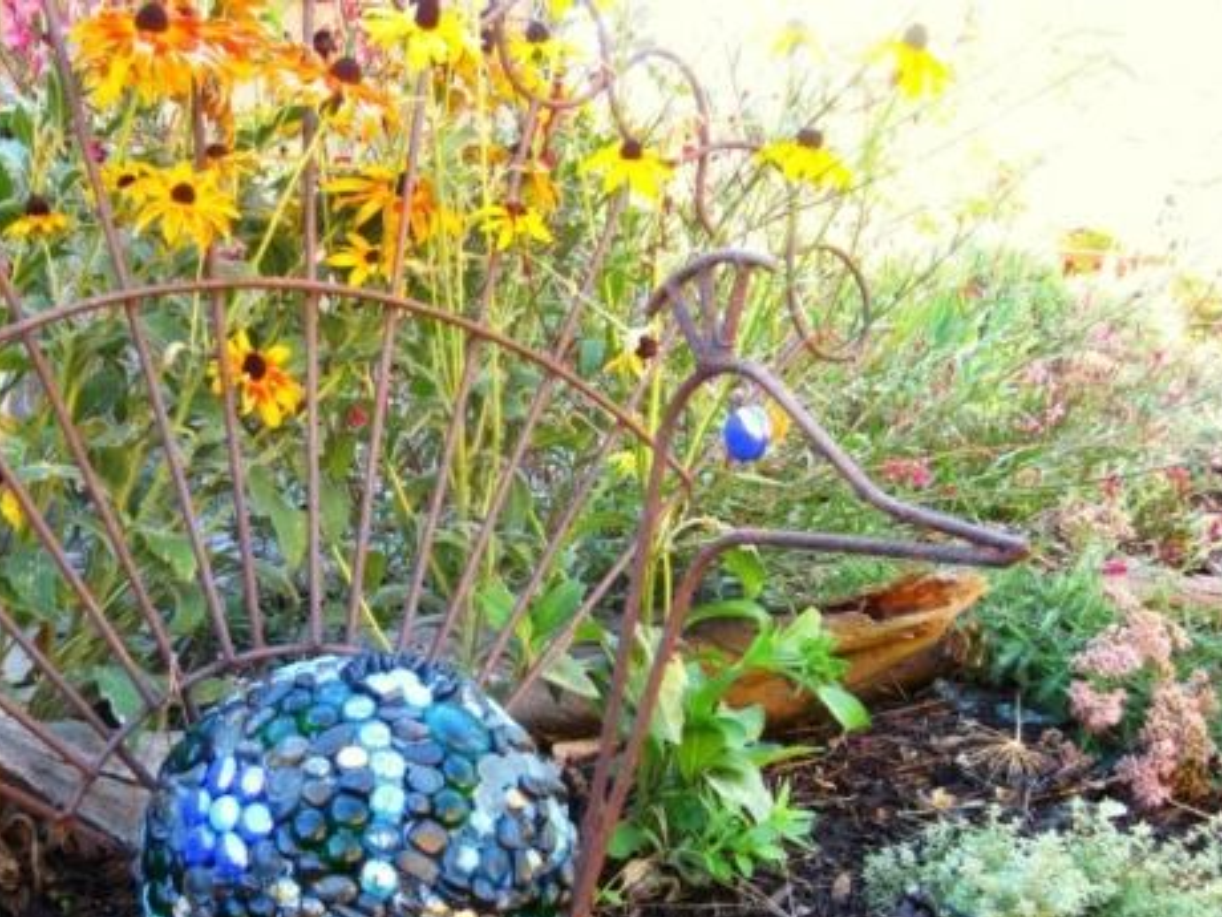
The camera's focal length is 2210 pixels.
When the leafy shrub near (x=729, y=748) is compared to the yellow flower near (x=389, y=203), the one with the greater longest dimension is the leafy shrub.
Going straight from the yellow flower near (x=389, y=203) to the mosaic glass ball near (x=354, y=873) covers 0.5 metres.
